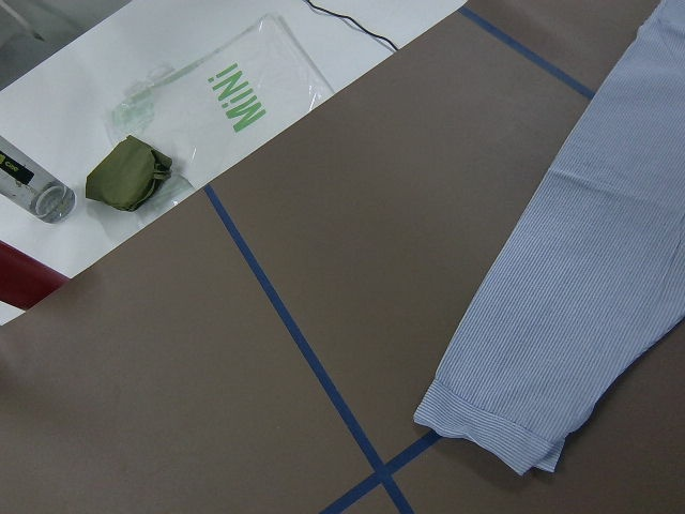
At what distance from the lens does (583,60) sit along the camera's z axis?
555 mm

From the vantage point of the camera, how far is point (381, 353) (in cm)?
47.0

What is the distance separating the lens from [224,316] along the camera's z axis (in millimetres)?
535

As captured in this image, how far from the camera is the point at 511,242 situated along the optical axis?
19.01 inches

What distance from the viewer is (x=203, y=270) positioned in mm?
569

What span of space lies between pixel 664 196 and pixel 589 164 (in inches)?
2.87

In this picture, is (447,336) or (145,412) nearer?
(447,336)

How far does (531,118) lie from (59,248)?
0.713 meters

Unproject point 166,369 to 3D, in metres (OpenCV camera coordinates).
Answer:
(-0.186, 0.116, 0.524)

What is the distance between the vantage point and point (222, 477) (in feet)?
1.505

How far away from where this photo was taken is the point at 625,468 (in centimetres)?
37.9

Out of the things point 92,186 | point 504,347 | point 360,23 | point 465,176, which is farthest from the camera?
point 360,23

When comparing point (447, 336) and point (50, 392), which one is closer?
point (447, 336)

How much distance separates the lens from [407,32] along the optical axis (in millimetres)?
802

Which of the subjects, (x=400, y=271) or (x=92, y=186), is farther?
(x=92, y=186)

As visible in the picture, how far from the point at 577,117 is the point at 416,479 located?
39.8 centimetres

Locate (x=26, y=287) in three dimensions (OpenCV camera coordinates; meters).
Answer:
(-0.397, 0.035, 0.622)

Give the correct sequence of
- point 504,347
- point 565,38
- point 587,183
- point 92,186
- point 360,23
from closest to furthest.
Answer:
point 504,347 → point 587,183 → point 565,38 → point 92,186 → point 360,23

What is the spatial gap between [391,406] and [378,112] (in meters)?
0.346

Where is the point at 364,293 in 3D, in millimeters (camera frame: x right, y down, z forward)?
(22, 34, 502)

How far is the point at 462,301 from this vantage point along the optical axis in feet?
1.546

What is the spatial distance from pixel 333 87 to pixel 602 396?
0.589 meters

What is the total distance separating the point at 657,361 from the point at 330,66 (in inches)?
24.95
